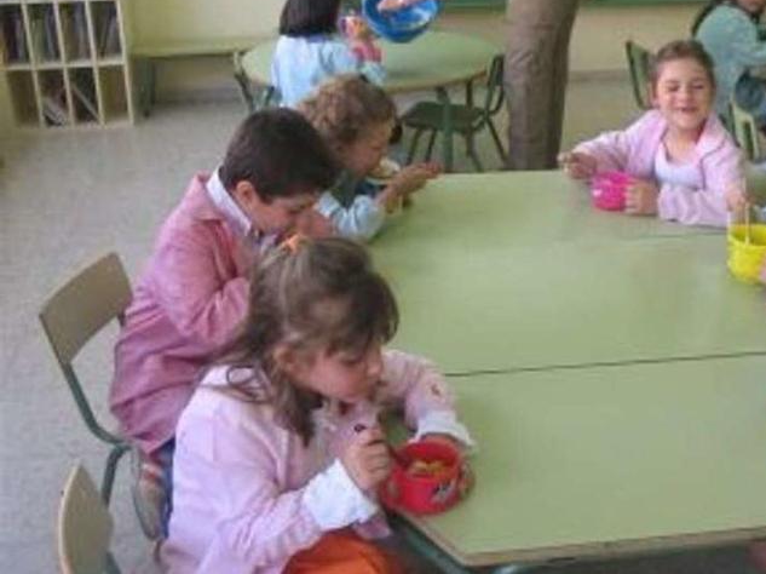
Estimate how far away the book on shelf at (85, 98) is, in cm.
559.4
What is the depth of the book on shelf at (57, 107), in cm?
552.0
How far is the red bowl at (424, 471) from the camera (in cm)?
148.1
